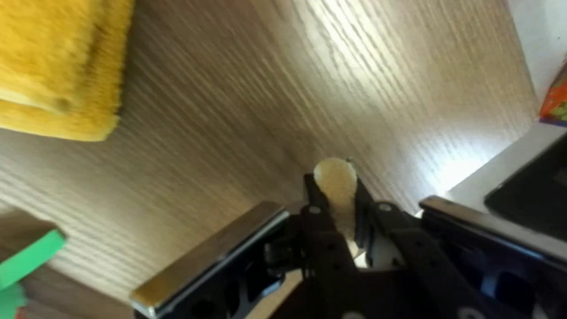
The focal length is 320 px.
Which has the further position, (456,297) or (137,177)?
(137,177)

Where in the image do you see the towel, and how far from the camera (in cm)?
[50,64], 11.1 cm

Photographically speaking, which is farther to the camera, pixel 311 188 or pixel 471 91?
pixel 471 91

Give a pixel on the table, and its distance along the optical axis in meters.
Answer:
(248, 133), 0.167 meters

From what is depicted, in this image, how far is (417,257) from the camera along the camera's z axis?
0.297 feet

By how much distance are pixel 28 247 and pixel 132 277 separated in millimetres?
55

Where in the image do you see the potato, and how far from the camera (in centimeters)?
(336, 179), 15.2 centimeters

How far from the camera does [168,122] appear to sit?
0.511 feet

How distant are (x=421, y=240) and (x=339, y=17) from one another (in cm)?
10.6

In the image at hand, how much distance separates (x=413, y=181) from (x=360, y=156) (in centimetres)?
4.6

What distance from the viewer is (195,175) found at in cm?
17.1

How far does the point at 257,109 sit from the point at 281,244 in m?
0.073

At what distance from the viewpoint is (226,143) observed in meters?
0.167

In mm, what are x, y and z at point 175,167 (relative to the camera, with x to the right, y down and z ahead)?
(-55, 4, 167)

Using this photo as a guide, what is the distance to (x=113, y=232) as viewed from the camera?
0.177 meters

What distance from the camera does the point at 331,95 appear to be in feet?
0.552

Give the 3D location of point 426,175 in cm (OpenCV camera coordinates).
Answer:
(9.2, 1.0, 20.9)

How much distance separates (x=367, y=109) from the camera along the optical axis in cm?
17.7

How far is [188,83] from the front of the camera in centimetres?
15.0

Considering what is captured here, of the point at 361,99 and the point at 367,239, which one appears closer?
the point at 367,239
